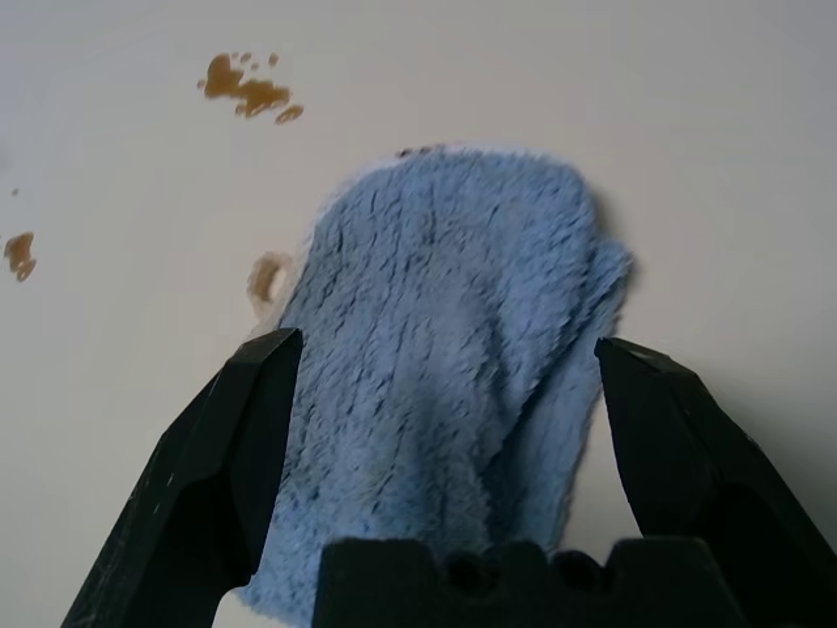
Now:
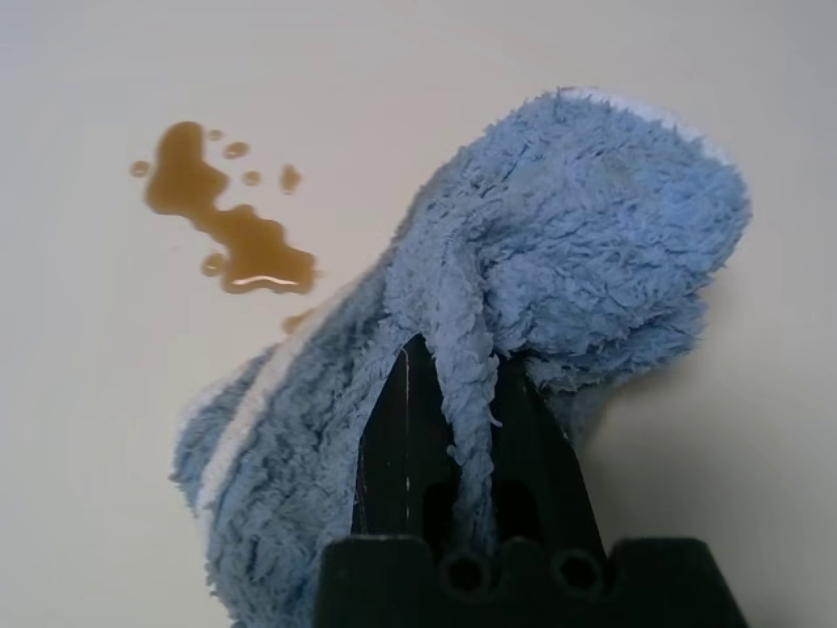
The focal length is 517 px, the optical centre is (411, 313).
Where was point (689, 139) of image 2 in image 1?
moved
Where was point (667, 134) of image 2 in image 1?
moved
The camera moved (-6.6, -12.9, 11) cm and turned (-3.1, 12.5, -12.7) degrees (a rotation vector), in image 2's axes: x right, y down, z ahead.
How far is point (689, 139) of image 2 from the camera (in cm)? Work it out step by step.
Same point in image 1: it moved, so can't triangulate
Depth ≈ 10.4 cm
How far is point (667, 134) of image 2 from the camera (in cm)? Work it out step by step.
Same point in image 1: it moved, so can't triangulate
Depth ≈ 10.4 cm
